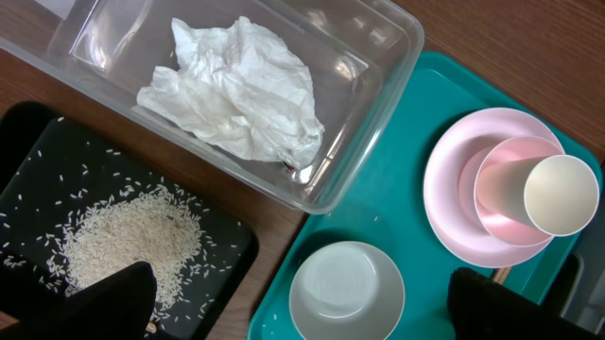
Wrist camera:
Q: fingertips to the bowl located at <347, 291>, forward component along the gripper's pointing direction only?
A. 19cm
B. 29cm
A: A
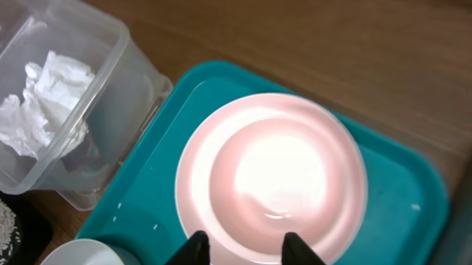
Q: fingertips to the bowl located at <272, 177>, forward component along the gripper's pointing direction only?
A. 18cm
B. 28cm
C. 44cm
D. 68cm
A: A
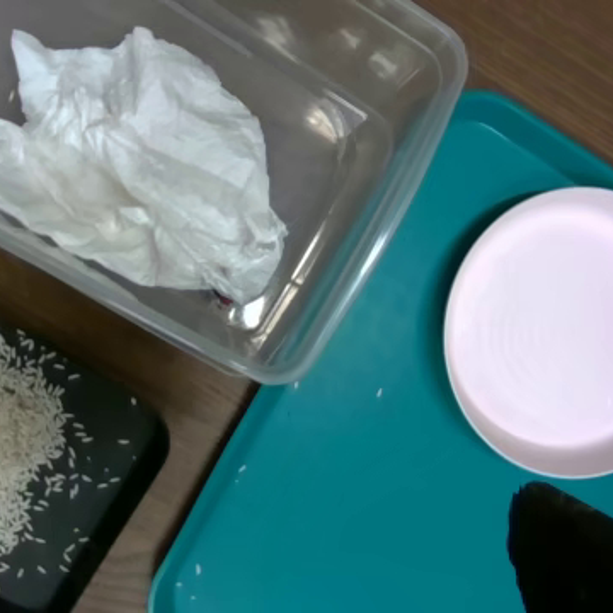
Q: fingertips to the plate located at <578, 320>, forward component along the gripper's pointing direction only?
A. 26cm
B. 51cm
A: A
